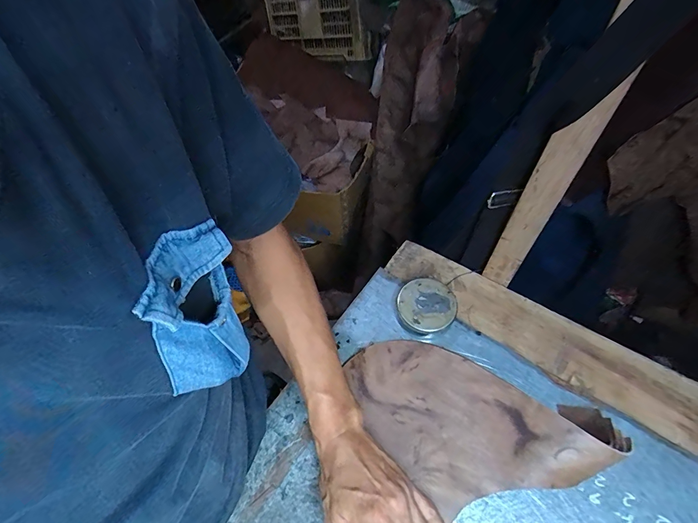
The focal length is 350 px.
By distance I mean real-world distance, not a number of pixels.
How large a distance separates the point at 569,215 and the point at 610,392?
2.708 feet

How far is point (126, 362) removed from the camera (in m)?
0.197

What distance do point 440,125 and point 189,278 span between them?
123.0 centimetres

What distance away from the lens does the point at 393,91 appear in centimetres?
128.6

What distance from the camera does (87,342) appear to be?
174 mm

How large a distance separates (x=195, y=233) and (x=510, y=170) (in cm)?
116.7

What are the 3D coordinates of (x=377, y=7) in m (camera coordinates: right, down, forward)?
(0.102, -0.915, 1.274)

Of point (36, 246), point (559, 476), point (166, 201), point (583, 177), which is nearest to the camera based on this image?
point (36, 246)

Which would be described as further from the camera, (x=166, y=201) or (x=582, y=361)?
(x=582, y=361)

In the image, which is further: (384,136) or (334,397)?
(384,136)

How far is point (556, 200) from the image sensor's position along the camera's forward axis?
0.381 meters

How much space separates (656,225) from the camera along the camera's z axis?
0.996m

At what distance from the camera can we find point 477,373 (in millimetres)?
409

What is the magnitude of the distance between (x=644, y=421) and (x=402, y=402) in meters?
0.269

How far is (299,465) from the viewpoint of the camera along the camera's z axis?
0.376 metres

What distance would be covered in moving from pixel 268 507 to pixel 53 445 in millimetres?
240

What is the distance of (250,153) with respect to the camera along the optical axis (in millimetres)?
285

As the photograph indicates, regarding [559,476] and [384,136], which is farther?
[384,136]

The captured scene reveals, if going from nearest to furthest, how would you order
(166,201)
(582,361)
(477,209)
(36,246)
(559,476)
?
(36,246) < (166,201) < (559,476) < (582,361) < (477,209)

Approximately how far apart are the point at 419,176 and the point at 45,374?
51.34 inches

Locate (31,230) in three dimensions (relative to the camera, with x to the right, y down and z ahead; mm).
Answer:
(-128, -13, 142)

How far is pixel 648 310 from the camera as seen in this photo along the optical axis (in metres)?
1.197

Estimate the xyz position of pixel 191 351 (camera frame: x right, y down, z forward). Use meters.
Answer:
(-0.101, 0.058, 0.226)
